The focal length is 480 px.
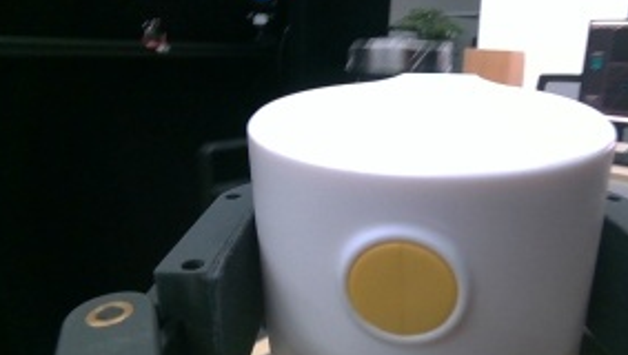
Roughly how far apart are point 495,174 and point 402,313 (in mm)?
24

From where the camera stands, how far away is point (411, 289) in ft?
0.219

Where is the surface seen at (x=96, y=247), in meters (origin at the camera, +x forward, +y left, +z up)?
(1.336, 0.562, -0.184)

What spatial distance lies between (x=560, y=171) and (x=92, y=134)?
1352 millimetres

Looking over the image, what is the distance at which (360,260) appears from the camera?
68 millimetres

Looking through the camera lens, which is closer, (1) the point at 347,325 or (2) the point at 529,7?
(1) the point at 347,325

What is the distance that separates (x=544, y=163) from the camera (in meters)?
0.062

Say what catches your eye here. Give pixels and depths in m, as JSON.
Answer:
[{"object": "yellow button", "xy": [404, 287], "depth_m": 0.067}, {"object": "white-lidded jar", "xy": [431, 276], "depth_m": 0.065}]

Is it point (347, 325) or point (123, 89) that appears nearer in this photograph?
point (347, 325)

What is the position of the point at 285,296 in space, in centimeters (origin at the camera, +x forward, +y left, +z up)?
(8.0, 0.4, -1.9)

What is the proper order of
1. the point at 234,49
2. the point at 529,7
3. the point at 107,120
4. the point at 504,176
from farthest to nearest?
the point at 529,7, the point at 234,49, the point at 107,120, the point at 504,176

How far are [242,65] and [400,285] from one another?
1.639 metres

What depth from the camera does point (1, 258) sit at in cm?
116.6

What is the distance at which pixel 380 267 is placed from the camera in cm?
6.7

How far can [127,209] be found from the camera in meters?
1.388

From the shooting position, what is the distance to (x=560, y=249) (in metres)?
0.067

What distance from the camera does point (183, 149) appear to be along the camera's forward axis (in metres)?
1.510

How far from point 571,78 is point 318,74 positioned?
1329 millimetres
